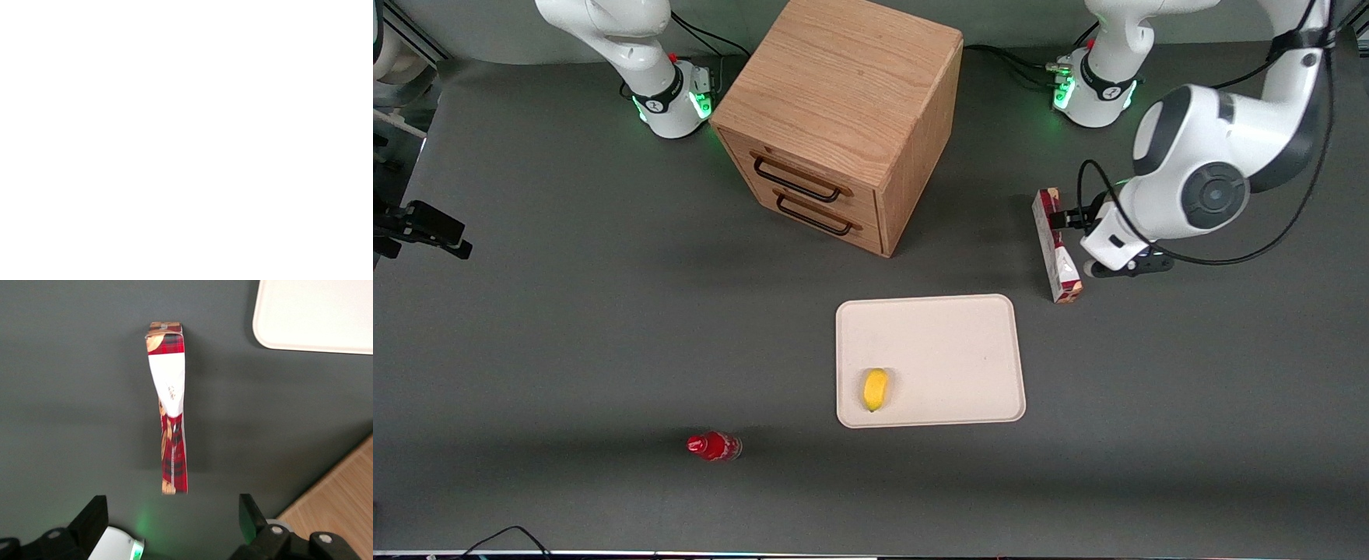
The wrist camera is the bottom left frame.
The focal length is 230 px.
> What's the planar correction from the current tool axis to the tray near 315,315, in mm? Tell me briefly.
Move the gripper 182 millimetres right and 171 millimetres up.
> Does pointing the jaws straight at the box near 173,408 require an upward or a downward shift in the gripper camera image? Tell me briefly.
Shift up.
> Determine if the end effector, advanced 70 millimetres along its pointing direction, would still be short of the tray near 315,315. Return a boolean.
True
